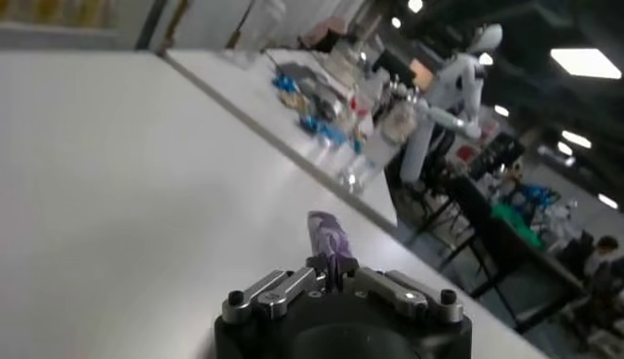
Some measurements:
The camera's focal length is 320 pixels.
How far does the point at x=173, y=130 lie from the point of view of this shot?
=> Around 43cm.
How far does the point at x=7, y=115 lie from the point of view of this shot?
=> Around 28cm.
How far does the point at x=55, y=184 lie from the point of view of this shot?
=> Around 26cm.
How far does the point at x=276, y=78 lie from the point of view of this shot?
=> Around 97cm.
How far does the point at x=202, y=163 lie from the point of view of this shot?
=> Around 41cm.
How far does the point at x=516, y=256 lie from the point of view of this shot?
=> Around 195cm.
